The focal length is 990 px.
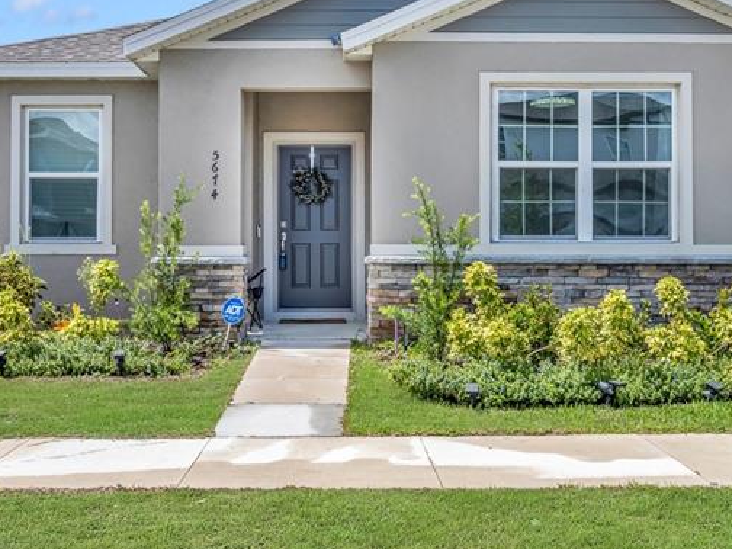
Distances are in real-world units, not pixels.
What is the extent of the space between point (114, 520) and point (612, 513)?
8.54 feet

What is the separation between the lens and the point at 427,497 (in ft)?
18.5

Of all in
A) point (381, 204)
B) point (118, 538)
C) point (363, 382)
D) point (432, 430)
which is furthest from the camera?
point (381, 204)

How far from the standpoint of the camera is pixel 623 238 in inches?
432

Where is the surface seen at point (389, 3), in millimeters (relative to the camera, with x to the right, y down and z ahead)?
(295, -3343, 12056)

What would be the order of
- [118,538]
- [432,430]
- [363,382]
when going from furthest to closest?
[363,382] > [432,430] > [118,538]

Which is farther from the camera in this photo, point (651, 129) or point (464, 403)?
point (651, 129)

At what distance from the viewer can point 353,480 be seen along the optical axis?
6.09 metres

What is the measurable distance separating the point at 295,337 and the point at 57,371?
304cm

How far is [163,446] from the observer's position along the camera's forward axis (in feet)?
23.0

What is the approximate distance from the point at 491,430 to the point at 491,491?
1.71 meters

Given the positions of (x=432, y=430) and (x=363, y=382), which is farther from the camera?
(x=363, y=382)

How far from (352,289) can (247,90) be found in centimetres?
309

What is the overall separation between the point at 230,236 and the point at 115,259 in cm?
216

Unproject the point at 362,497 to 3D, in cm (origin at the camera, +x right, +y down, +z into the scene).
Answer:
(-2, 123, 562)

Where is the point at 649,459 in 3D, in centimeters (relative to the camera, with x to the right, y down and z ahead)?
(187, 121, 665)

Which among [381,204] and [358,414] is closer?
[358,414]

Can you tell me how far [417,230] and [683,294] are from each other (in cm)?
297

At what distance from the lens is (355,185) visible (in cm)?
1306

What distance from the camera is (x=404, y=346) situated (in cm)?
1082

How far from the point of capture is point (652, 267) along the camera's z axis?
1089 centimetres

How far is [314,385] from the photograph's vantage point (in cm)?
925

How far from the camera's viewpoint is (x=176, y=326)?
1064 centimetres
